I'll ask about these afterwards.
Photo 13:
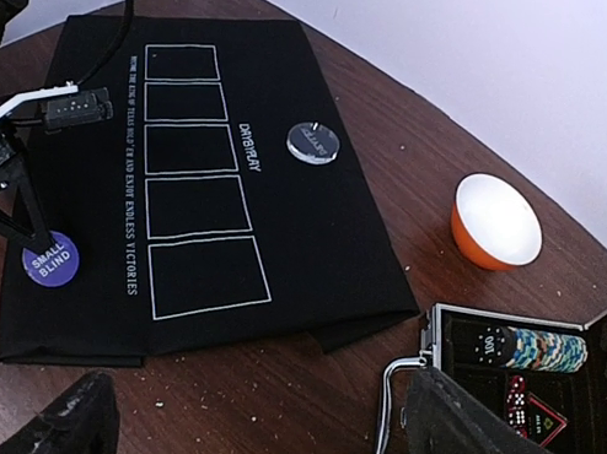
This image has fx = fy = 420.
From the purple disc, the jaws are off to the right as seen in the photo.
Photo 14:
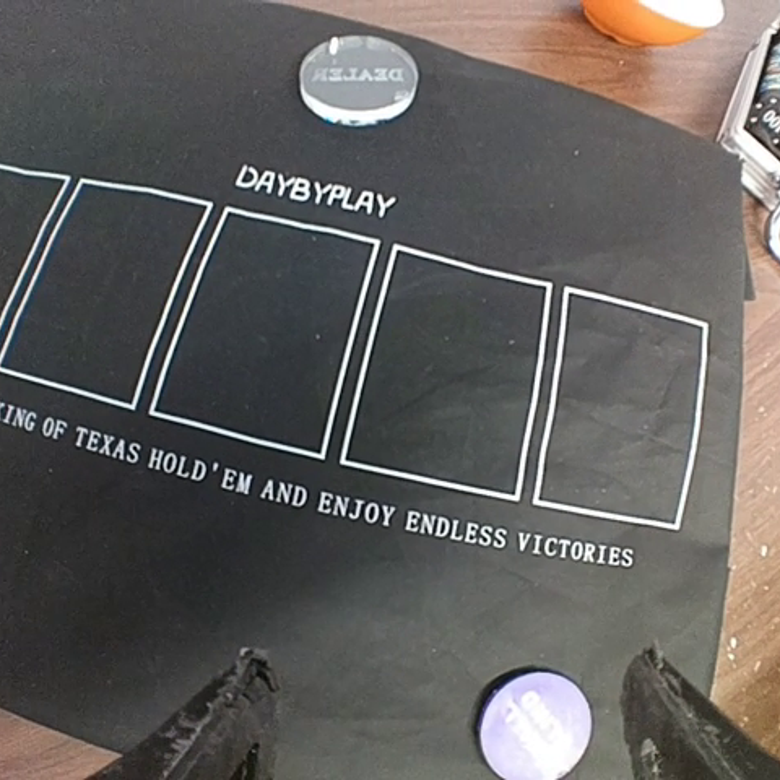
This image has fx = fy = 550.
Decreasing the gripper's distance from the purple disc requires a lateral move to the right.
